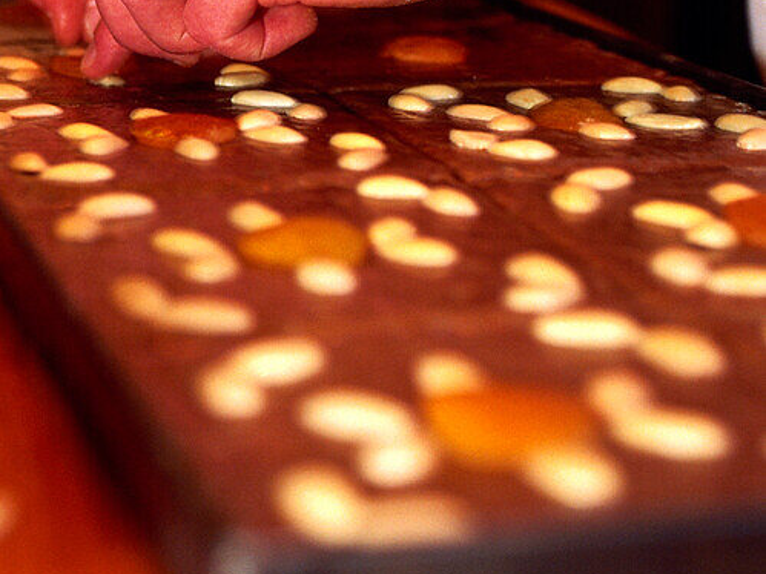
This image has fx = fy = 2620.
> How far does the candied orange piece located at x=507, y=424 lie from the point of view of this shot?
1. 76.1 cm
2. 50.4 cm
2
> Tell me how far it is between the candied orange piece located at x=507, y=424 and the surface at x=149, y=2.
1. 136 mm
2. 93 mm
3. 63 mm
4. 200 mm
4
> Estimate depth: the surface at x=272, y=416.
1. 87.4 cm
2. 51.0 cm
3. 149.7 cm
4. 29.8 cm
2
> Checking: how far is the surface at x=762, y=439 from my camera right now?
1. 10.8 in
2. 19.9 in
2
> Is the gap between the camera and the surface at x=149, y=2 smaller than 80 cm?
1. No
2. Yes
2
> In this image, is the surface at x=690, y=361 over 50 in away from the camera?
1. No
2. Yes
1
